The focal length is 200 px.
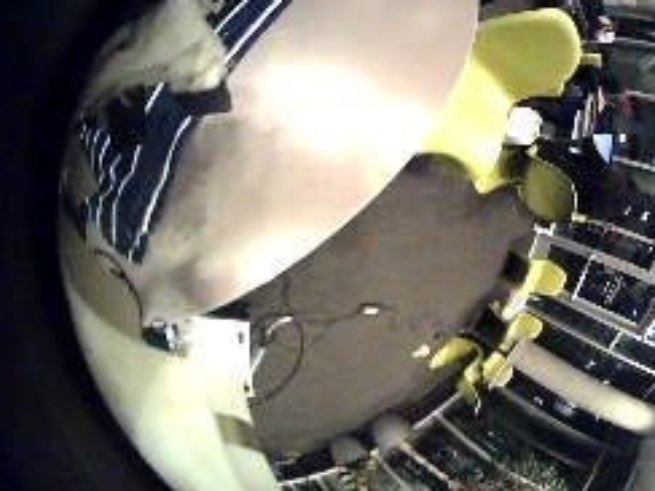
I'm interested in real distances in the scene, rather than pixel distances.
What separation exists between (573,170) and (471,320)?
2170 millimetres

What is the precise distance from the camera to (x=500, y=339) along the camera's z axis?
6.496ft

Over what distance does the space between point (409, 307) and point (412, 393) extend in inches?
65.32

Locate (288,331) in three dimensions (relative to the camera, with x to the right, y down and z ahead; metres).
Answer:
(-0.257, 0.502, 1.238)

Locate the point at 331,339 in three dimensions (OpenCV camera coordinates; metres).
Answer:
(-0.009, 0.627, 1.365)

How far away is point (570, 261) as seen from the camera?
248.8 centimetres

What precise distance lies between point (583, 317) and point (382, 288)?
6672 mm

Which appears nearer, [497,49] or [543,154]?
[497,49]

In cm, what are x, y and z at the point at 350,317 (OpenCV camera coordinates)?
(12.6, 47.7, 133.8)

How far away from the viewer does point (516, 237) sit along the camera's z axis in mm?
1766

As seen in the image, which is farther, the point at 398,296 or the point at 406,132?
the point at 398,296

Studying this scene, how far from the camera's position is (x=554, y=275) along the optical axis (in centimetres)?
138.5

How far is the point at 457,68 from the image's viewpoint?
0.17m

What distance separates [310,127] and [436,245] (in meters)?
1.40

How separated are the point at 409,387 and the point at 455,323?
3.363ft

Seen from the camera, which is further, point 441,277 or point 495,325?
point 495,325

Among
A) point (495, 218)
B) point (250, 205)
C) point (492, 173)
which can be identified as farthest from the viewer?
point (495, 218)

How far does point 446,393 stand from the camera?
8.882ft

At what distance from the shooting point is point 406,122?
19.8 centimetres

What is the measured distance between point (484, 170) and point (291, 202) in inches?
34.91

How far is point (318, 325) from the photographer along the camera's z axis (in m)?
1.28

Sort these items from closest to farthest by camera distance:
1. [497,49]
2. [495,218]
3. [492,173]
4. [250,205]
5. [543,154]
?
[250,205]
[497,49]
[543,154]
[492,173]
[495,218]

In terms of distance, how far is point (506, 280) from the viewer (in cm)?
184.4
